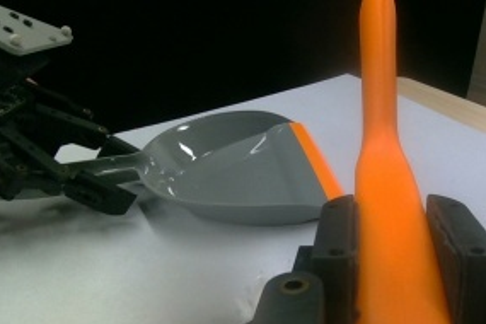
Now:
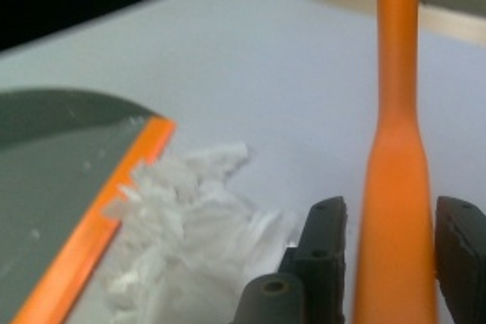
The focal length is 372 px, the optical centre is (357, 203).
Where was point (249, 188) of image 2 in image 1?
hidden
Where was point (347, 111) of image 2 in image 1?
hidden
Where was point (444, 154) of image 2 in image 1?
out of view
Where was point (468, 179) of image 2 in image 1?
out of view
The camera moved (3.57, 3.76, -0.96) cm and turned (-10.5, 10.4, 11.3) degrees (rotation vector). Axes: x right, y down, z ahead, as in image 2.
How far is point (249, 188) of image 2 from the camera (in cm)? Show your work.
Match in image 1: hidden, so can't triangulate
Depth ≈ 22.4 cm
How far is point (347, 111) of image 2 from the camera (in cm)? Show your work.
Match in image 1: hidden, so can't triangulate
Depth ≈ 27.3 cm
